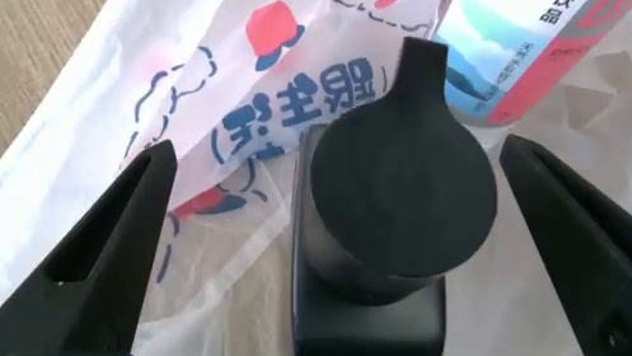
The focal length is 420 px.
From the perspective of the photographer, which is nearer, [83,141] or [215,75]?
[83,141]

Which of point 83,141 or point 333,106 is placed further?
point 333,106

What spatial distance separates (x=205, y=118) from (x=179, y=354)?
0.328ft

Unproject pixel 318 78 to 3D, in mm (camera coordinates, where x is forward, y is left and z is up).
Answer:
(202, -1, 49)

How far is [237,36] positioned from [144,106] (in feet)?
0.15

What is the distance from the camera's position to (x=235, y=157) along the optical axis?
0.640 ft

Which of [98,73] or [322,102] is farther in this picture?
[322,102]

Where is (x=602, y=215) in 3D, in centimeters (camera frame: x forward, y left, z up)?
(8.9, -6.0, -0.8)

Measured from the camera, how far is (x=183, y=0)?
0.407ft

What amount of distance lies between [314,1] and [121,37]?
0.260ft

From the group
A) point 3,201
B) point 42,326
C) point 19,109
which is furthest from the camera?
point 19,109

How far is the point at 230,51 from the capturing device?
0.15 m

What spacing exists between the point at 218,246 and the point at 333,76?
0.10 metres

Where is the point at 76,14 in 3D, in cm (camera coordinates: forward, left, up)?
(22.6, 13.5, 9.3)

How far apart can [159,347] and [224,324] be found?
28 mm

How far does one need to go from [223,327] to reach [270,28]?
12.6 centimetres

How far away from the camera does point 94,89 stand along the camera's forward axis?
0.342 ft

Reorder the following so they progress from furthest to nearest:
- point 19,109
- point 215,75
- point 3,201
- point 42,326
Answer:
1. point 19,109
2. point 215,75
3. point 3,201
4. point 42,326

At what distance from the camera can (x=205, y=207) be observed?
7.71 inches

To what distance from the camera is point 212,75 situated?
147 millimetres

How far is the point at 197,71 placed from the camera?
0.462ft

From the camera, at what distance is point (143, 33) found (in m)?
0.12

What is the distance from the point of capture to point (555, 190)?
3.82 inches
